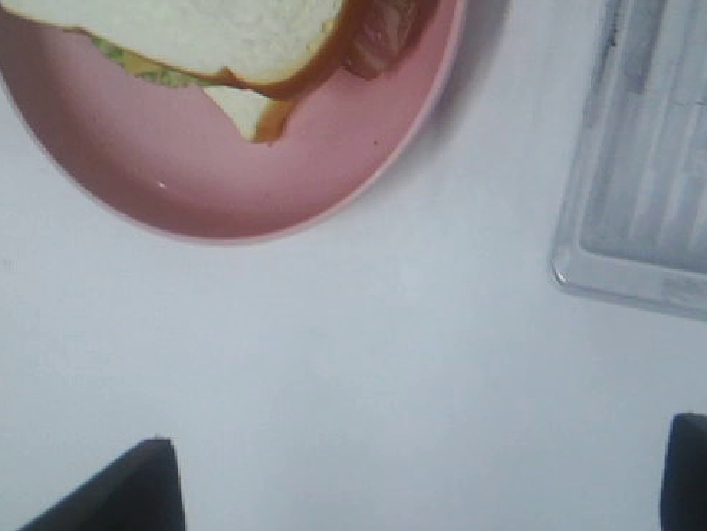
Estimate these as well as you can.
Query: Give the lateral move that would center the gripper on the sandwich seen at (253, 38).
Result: left: 49 mm
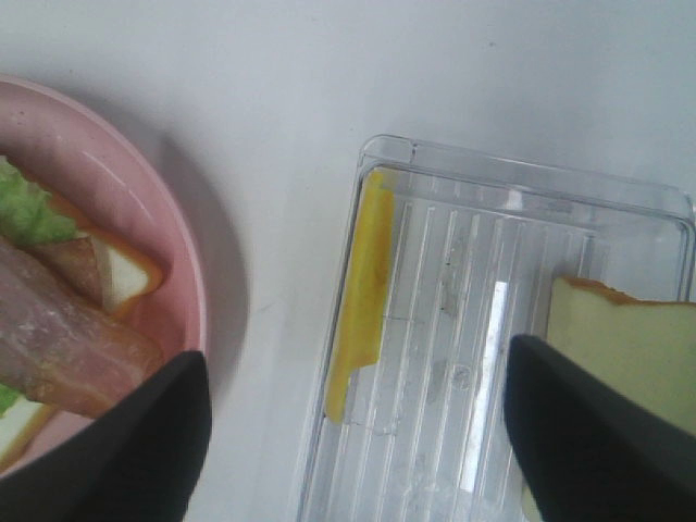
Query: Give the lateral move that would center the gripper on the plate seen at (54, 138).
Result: left: 126 mm
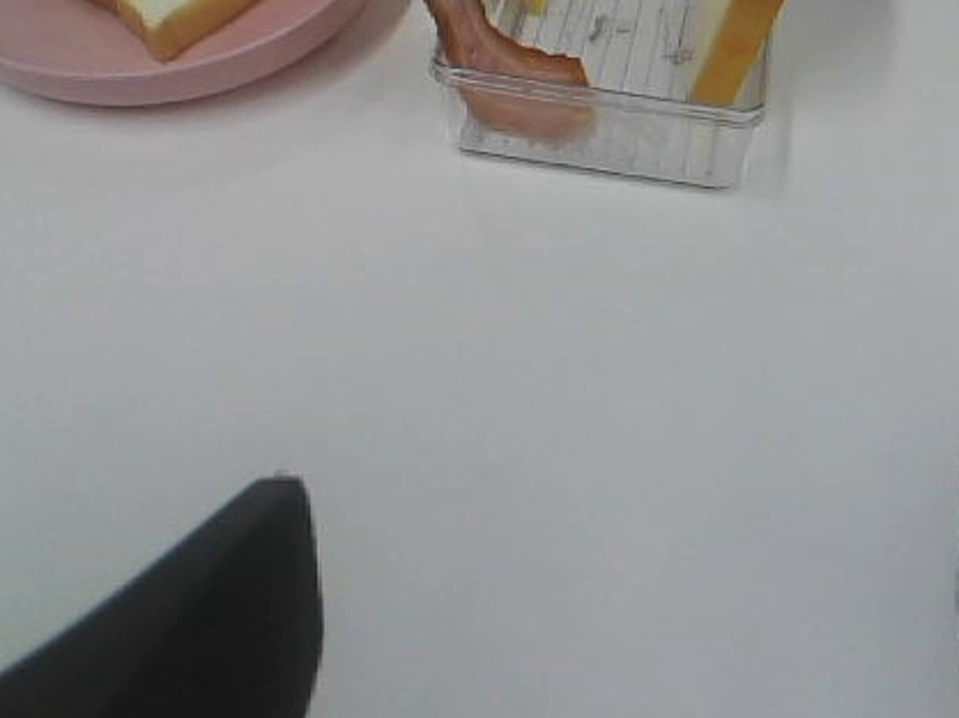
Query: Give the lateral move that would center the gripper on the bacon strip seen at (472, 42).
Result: left: 52 mm
